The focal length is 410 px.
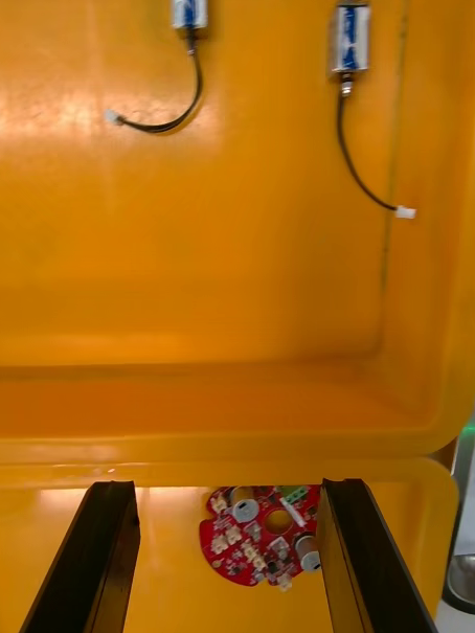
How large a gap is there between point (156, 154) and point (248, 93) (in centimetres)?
5.6

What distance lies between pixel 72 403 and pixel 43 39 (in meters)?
0.182

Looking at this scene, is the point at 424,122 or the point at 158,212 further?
the point at 158,212

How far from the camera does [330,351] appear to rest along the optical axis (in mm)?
248

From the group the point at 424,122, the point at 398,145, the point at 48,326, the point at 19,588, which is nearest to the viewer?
the point at 424,122

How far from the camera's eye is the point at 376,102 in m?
0.203

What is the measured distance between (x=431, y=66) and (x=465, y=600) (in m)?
0.322

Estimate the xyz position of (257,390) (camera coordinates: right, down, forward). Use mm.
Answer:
(11, 40, 224)

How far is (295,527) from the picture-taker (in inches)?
11.26

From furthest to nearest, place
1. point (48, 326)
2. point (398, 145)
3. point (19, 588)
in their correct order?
point (19, 588) → point (48, 326) → point (398, 145)

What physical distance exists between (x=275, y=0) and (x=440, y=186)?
4.64 inches

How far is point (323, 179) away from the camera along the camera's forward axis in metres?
0.215

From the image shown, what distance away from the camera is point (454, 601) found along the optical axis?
28.2cm

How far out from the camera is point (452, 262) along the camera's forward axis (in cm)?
16.9

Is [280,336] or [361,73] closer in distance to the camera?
[361,73]

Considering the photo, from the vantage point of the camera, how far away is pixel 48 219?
219 millimetres

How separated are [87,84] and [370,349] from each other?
212 millimetres

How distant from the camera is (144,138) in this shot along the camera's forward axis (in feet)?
0.679

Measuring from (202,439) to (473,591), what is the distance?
23.5 cm

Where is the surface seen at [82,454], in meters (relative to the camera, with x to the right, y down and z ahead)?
(-0.074, 0.065, 0.196)

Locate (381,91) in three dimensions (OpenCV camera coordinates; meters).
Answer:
(0.072, -0.113, 0.201)

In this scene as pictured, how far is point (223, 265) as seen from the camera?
23.0 centimetres

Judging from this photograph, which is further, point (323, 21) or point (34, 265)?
point (34, 265)
